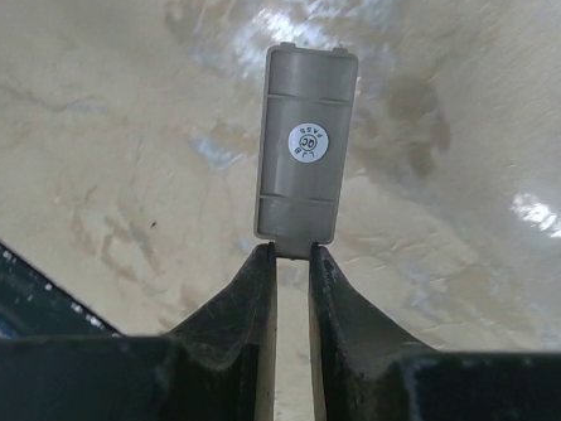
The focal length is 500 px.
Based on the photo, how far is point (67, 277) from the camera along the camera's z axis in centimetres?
29.7

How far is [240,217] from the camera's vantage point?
0.768ft

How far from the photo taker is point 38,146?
262 millimetres

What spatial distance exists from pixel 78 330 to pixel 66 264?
4.5 cm

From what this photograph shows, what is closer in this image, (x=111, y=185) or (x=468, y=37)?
(x=468, y=37)

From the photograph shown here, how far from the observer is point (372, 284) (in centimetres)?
22.3

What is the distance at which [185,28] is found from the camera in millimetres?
204

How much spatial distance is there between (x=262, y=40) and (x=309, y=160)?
0.267 feet

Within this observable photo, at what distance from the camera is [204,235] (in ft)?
0.808

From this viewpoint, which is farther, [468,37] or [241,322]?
[468,37]

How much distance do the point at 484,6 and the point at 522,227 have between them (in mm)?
84

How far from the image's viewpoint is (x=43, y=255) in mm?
296

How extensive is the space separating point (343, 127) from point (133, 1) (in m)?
0.128

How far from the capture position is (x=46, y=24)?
22.8 centimetres

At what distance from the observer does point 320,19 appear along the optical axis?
18.3 centimetres

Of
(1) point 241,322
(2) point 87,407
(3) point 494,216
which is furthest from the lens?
(3) point 494,216

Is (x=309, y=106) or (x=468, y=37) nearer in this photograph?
(x=309, y=106)

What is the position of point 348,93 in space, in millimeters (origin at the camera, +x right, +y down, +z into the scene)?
(18, -30, 127)

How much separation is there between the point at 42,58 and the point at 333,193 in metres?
0.175

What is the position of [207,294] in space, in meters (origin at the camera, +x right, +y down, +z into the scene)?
(-0.038, 0.044, 0.262)

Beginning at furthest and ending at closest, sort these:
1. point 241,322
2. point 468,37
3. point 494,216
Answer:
point 494,216 > point 468,37 > point 241,322

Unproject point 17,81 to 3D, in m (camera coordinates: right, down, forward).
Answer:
(-0.131, -0.064, 0.248)

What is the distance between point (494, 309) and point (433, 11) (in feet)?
0.405
